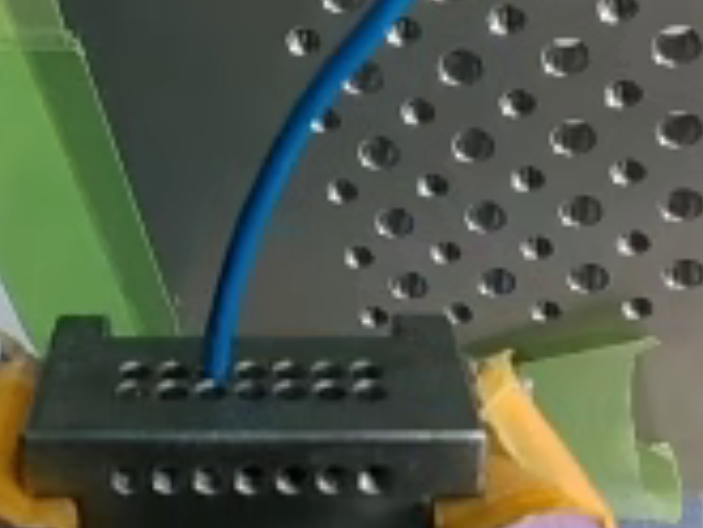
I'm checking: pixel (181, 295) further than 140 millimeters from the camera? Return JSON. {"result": true}
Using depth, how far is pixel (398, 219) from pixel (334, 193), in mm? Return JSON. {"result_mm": 16}
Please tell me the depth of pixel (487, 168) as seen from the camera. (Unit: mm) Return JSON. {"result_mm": 278}
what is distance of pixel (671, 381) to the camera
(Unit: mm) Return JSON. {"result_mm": 319}
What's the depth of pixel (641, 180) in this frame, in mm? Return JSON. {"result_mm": 277}
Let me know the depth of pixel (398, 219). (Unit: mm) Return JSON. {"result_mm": 295}
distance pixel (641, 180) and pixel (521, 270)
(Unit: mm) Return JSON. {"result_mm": 36}
